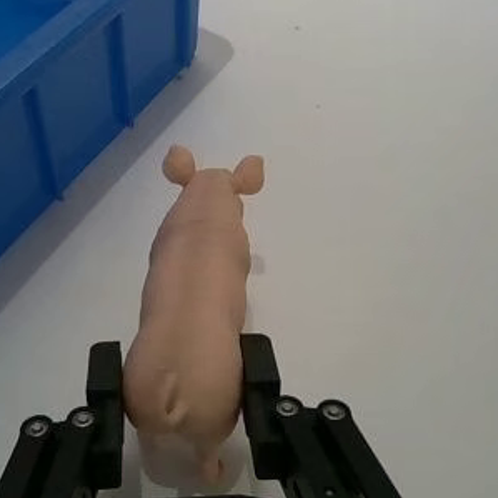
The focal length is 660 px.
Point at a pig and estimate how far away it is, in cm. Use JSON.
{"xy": [185, 360], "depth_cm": 15.6}
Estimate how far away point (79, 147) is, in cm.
24.7
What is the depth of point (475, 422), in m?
0.192
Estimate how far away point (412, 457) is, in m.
0.186
